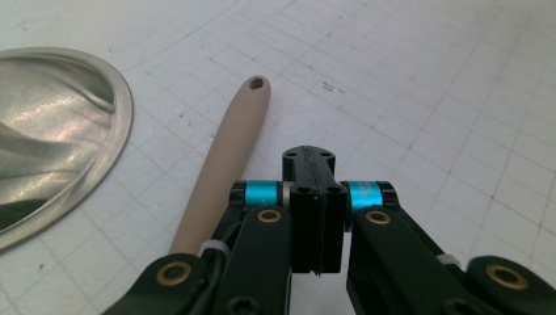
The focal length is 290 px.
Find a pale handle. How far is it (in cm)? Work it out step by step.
Pixel: (240, 127)
Endpoints: (206, 160), (241, 175)
Size in pixels = sqrt((241 - 206)**2 + (175 - 160)**2) = 38 px
Physical size ~ 1.9 cm
Depth = focal length * physical size / size in pixels = 290 * 1.9 / 38 = 14.5 cm
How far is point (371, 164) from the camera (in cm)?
15.7
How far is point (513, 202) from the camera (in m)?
0.15
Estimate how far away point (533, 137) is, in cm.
17.3
